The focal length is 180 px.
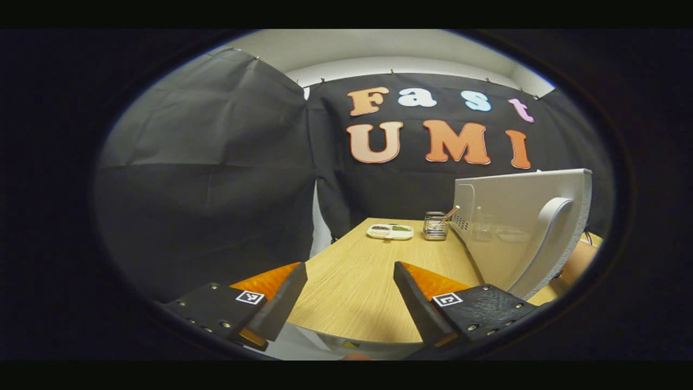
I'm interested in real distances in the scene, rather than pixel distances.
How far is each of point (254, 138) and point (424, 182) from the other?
90.8 cm

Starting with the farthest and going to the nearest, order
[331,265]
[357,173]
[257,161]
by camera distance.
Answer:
[357,173], [257,161], [331,265]

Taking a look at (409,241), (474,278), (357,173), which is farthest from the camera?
(357,173)

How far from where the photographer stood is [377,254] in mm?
436

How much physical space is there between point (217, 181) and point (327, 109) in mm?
912

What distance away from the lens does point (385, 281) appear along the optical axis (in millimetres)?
301

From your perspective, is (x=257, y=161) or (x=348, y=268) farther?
(x=257, y=161)

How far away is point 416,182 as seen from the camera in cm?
89.9

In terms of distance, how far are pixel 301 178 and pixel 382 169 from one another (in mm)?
480

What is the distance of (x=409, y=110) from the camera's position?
85.6 centimetres

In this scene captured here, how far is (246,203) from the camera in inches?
25.26

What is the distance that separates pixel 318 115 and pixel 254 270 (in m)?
1.12

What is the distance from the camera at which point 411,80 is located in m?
0.83

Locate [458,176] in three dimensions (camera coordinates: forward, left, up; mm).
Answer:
(807, -610, 138)

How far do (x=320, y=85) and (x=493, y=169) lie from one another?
1330 millimetres

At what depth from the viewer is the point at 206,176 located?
47.1 centimetres

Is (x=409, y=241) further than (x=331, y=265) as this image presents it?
Yes

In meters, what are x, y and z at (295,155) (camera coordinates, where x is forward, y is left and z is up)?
(0.952, 0.309, 0.288)

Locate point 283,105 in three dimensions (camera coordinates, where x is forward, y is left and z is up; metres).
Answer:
(0.840, 0.385, 0.629)

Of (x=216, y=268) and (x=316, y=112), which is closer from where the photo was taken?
(x=216, y=268)

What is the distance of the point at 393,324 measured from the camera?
0.572ft

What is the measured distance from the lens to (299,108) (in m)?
0.98

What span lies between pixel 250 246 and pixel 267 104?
81.0 centimetres
